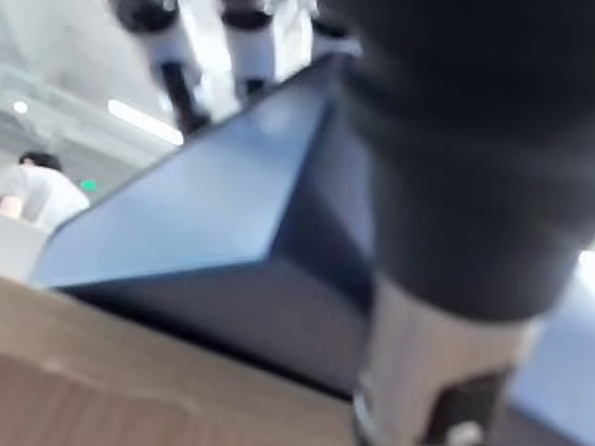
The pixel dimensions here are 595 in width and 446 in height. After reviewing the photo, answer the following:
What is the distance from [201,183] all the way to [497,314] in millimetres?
70

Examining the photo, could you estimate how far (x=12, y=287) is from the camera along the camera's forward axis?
9.8 centimetres

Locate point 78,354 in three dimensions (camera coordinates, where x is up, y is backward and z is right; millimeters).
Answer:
(-27, -98, -45)

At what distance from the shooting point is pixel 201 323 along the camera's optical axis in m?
0.10

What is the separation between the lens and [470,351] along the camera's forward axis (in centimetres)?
7.0

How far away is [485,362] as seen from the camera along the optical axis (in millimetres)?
71

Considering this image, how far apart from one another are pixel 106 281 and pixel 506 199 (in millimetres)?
85

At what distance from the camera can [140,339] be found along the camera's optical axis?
10.3cm

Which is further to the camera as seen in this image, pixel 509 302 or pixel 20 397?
pixel 20 397

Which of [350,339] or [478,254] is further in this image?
[350,339]

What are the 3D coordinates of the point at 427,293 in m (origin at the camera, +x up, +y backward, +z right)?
(-0.011, -0.068, 0.020)

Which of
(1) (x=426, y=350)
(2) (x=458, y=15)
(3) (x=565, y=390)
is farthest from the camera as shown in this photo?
(3) (x=565, y=390)

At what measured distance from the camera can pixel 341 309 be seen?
84 mm

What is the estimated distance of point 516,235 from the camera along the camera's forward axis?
62 mm

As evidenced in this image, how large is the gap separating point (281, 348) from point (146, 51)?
89 millimetres

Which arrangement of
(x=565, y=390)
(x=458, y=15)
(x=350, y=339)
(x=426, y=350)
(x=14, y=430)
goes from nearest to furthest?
(x=458, y=15) < (x=426, y=350) < (x=350, y=339) < (x=565, y=390) < (x=14, y=430)

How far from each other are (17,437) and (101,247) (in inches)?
3.80

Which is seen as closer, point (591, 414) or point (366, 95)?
point (366, 95)

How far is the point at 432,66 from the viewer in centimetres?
5.2

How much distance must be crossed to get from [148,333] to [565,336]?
0.373 ft

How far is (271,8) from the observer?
117 mm

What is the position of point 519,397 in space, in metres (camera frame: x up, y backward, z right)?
(-0.043, -0.110, 0.056)

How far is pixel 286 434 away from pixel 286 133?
0.249ft
